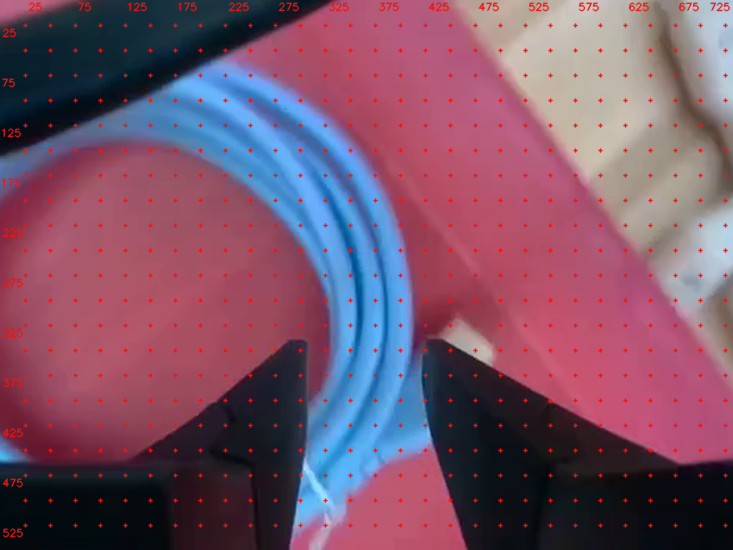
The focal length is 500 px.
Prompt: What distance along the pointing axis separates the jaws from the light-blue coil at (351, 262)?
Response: Still 2.5 centimeters.

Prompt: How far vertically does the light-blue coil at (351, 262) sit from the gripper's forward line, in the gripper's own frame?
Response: Nudge it 1.6 centimeters up.

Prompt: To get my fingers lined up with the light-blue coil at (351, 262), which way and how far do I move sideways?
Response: 0.3 centimeters left, approximately.

